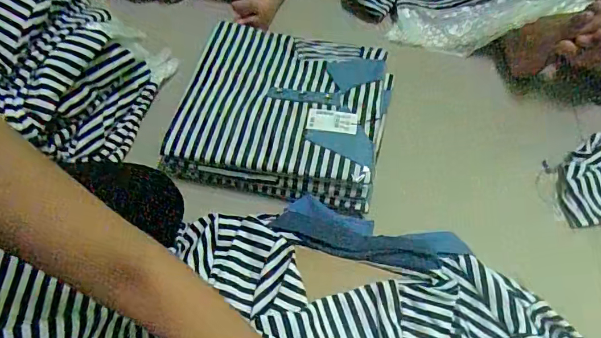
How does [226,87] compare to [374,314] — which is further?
[226,87]

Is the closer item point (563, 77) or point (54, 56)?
point (54, 56)

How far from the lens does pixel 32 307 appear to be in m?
0.420

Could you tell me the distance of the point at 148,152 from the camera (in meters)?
0.648

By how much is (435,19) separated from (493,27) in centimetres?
10.1

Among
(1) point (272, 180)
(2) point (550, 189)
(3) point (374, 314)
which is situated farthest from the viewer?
(2) point (550, 189)

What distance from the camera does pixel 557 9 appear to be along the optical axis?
701 millimetres

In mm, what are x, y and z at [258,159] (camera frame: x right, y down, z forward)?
(-55, -13, 570)

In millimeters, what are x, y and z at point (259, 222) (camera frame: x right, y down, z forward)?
(-50, 66, 537)

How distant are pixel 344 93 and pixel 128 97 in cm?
30.8

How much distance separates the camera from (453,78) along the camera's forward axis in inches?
30.81

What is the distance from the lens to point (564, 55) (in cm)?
64.1

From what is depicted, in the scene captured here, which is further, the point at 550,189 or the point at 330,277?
the point at 550,189

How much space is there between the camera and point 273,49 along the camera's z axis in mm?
688

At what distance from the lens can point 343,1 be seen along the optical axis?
0.853m

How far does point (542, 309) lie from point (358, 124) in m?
0.308

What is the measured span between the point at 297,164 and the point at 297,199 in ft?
0.162

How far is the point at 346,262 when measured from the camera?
518 millimetres

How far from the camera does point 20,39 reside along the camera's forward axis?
1.545 feet

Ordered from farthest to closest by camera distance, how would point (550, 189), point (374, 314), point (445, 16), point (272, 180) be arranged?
point (445, 16), point (550, 189), point (272, 180), point (374, 314)

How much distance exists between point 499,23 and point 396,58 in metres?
0.180

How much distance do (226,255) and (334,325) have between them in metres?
0.147

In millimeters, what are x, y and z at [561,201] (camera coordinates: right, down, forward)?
(361, 44, 608)
